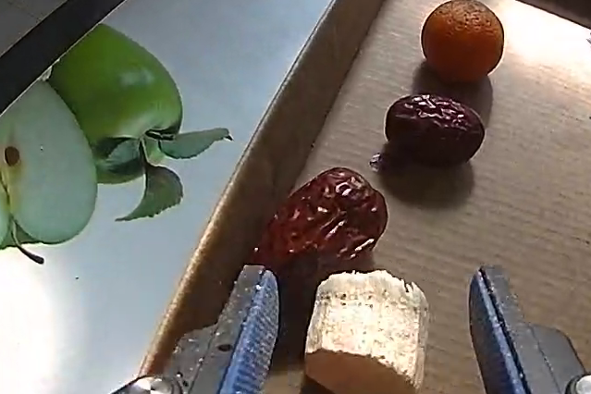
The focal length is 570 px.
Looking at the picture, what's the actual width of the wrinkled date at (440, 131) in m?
0.022 metres
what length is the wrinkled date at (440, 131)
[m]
0.032 metres
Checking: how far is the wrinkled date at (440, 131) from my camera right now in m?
0.175 metres
